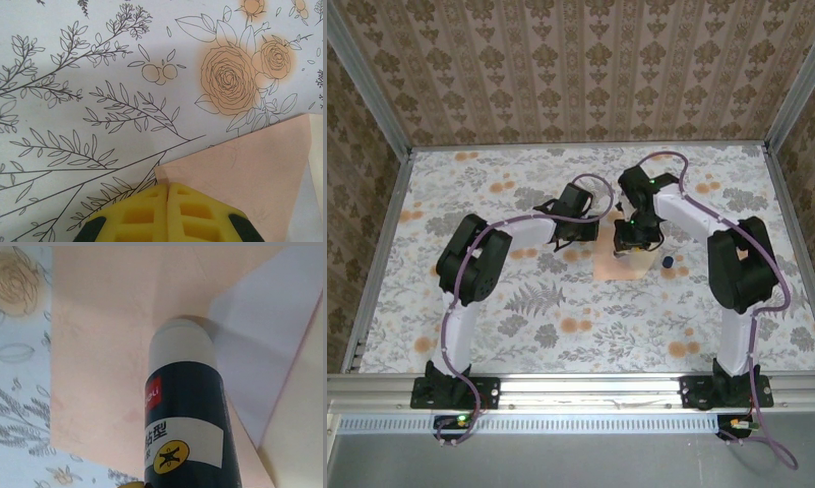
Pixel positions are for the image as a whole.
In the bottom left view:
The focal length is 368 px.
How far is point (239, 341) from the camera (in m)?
0.131
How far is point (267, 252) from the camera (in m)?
0.117
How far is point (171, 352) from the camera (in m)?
0.117
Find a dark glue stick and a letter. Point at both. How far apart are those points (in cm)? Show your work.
Dark glue stick: at (183, 421), depth: about 9.5 cm
Letter: at (283, 322), depth: about 12.4 cm
Difference across the image: about 4.4 cm
Depth difference = 12.4 - 9.5 = 2.9 cm
Total distance = sqrt(difference across the image^2 + depth difference^2) = sqrt(4.4^2 + 2.9^2) = 5.3 cm
